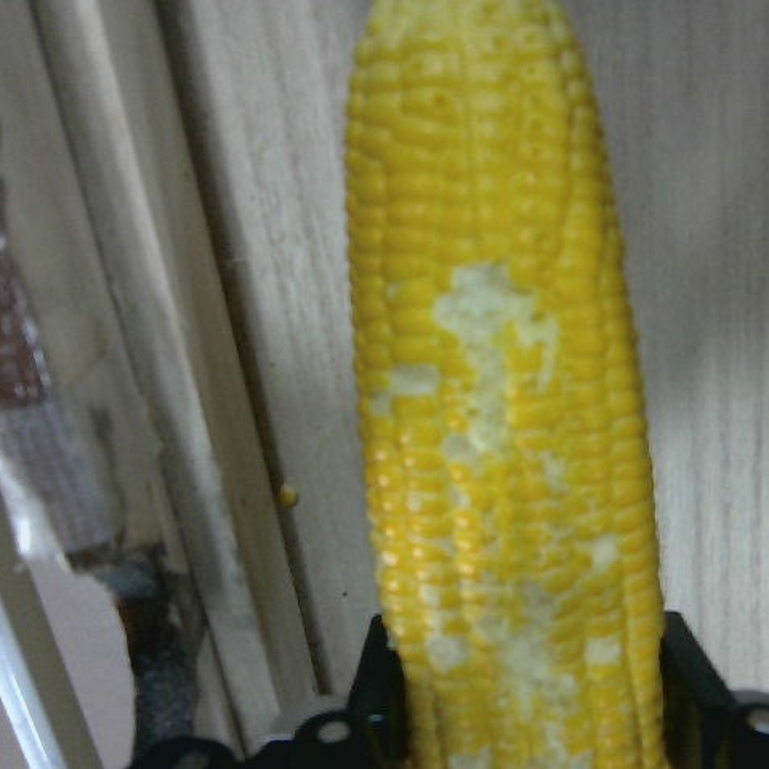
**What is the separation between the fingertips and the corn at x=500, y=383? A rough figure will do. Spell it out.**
seventy-three millimetres

